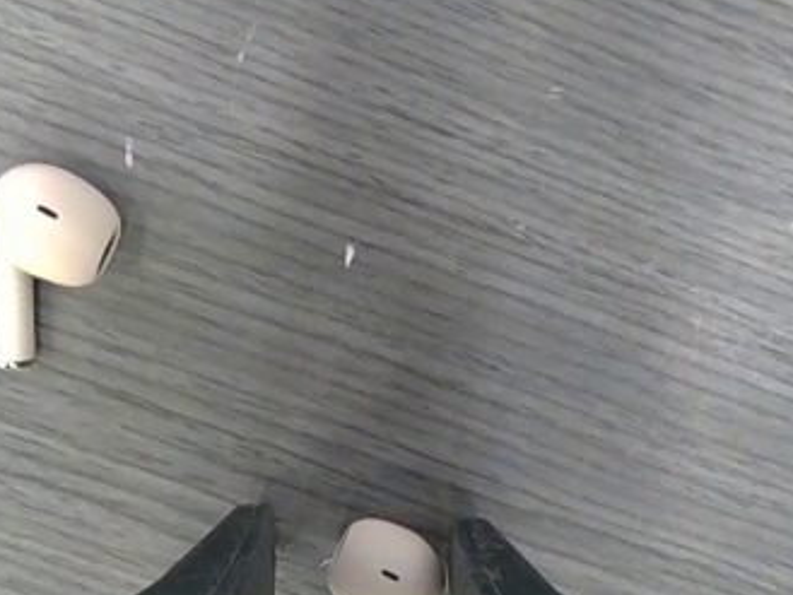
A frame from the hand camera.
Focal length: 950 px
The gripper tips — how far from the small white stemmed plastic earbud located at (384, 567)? Distance is 0.6 cm.
